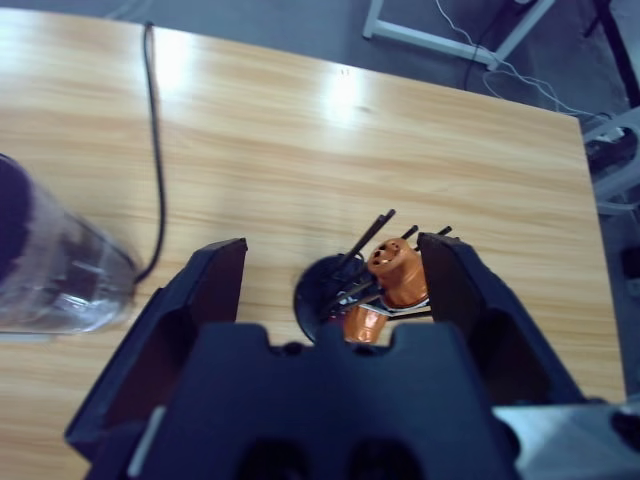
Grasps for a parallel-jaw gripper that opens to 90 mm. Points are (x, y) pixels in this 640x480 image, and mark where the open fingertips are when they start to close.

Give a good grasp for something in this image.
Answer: [[353, 221], [384, 248]]

